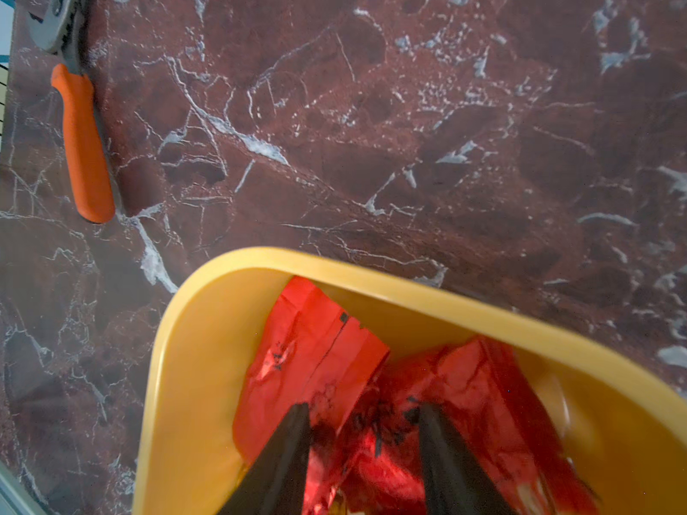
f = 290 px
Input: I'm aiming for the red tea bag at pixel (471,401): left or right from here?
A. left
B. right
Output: B
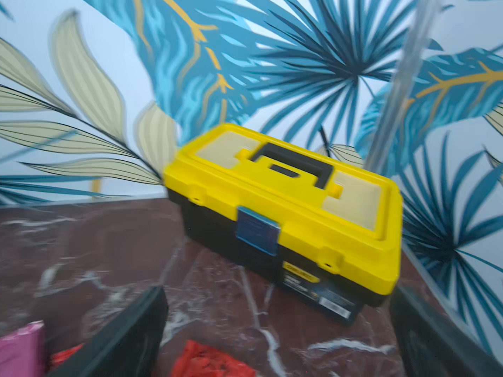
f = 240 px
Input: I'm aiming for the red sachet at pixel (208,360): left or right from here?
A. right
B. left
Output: B
